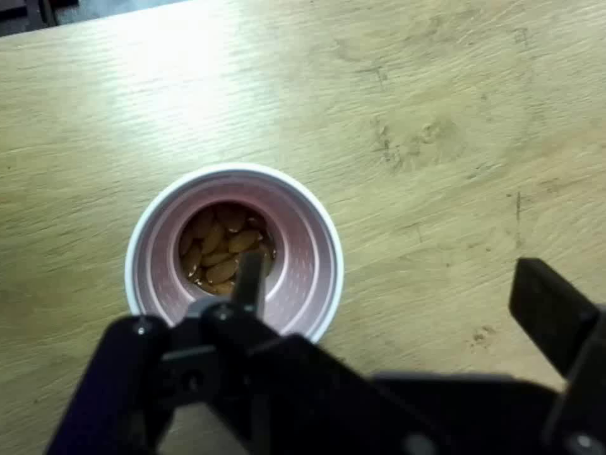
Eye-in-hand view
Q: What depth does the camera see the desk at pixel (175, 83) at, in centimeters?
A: 30.9
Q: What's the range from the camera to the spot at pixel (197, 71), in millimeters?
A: 312
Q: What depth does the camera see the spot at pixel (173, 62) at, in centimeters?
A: 30.8
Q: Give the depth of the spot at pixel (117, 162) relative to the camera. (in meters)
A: 0.302
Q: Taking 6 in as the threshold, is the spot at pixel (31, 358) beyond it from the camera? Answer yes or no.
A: yes
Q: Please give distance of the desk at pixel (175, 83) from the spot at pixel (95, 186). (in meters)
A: 0.086
